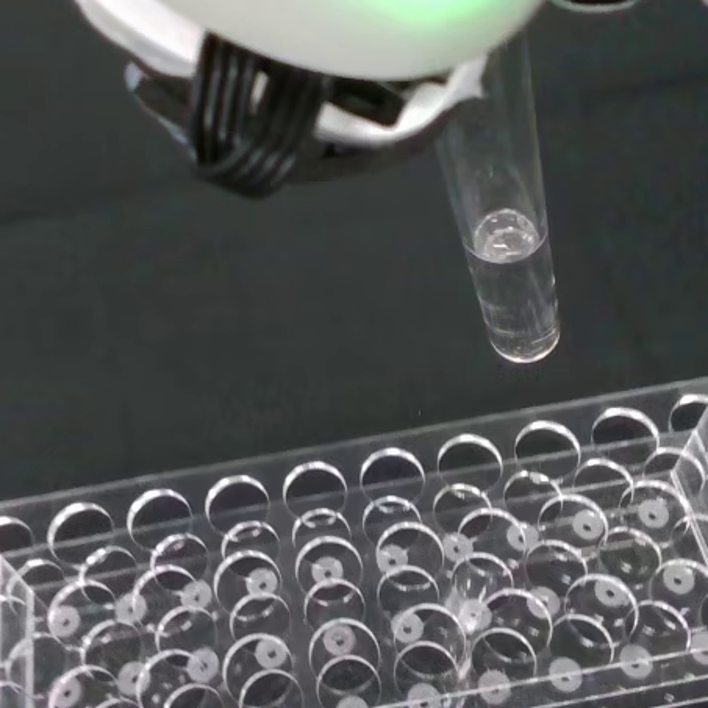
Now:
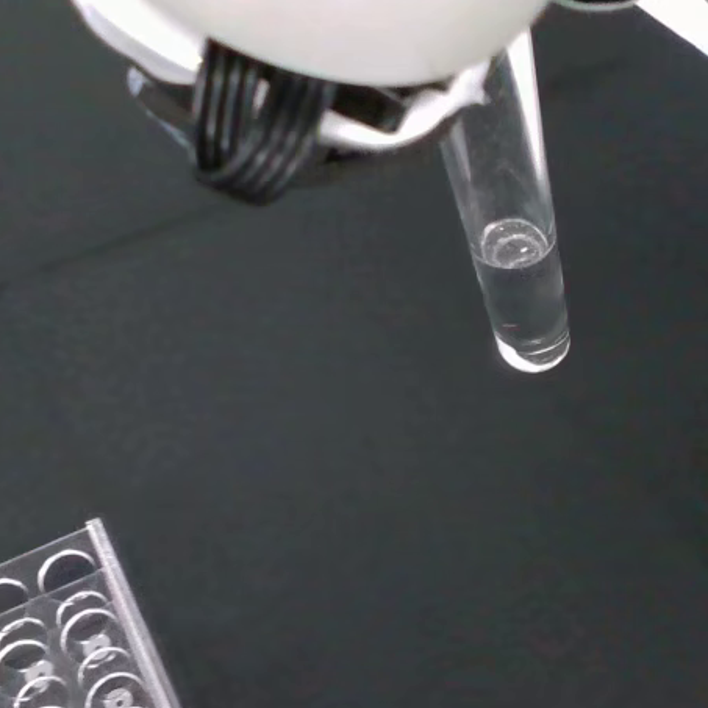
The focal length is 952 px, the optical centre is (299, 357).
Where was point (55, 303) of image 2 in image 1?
[599, 142]
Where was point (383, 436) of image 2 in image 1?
out of view
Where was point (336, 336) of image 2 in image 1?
out of view
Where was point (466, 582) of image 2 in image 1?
out of view
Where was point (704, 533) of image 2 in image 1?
out of view
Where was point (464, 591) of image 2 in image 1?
out of view
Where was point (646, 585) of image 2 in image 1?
out of view
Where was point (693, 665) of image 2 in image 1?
out of view
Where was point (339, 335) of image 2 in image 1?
out of view
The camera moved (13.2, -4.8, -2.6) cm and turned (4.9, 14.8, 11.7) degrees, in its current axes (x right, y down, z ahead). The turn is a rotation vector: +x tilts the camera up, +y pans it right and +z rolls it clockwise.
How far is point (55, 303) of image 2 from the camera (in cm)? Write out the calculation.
Same point in image 1: (599, 142)
Lens distortion: small
With the camera's turn undone = (599, 142) rotated by (-4.9, -14.8, -11.7) degrees = (304, 204)
Parallax in x = 304 - 55 = 249 px
Pixels from centre = 304 - 299 = 5 px
Depth = (focal length · move right - pixels from centre · move ahead) / parallax = (952 · 13.2 - 5 · (-2.6)) / 249 = (12566.4 - (-13)) / 249 = 12579.4 / 249 = 50.5 cm
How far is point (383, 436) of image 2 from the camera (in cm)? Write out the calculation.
Same point in image 1: out of view, so can't triangulate
Depth by eye ≈ 46.3 cm
